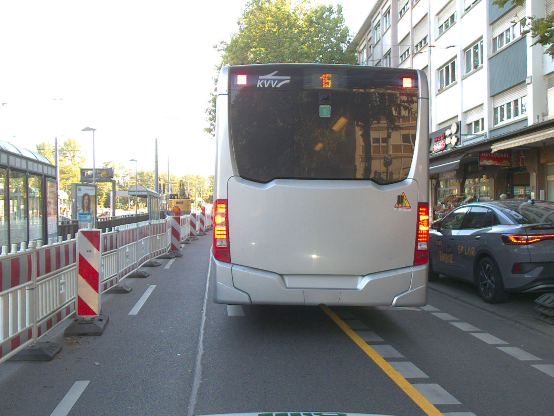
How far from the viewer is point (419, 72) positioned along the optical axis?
6.38 metres

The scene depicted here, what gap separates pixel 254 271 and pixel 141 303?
10.2 feet

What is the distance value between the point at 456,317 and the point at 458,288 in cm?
273

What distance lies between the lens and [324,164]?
20.8ft

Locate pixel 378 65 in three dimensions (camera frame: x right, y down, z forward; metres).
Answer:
(1.16, -1.54, 6.38)

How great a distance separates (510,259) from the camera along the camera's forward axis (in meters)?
8.59

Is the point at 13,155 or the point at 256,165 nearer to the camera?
the point at 256,165

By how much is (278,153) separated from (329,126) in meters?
0.65

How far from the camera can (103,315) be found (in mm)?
7152

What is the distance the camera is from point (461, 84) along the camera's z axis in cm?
2659

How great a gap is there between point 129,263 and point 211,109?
32656mm

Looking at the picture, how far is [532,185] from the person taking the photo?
20.0 m

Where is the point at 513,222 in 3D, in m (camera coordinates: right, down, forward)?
(3.71, 0.21, 8.78)

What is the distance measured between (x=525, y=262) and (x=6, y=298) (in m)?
7.00

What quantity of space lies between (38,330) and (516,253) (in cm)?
668

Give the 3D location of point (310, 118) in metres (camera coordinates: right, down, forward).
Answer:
(0.38, -0.96, 6.31)

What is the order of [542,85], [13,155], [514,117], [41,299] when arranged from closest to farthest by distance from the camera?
1. [41,299]
2. [13,155]
3. [542,85]
4. [514,117]

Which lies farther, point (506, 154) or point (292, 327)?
point (506, 154)

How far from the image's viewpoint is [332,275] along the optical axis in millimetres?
6331

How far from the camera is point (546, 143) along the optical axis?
19.0 meters

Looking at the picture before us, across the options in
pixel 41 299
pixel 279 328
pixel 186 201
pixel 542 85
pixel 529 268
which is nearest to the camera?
pixel 279 328

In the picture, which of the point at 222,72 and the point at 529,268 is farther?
the point at 529,268

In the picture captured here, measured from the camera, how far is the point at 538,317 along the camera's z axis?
309 inches
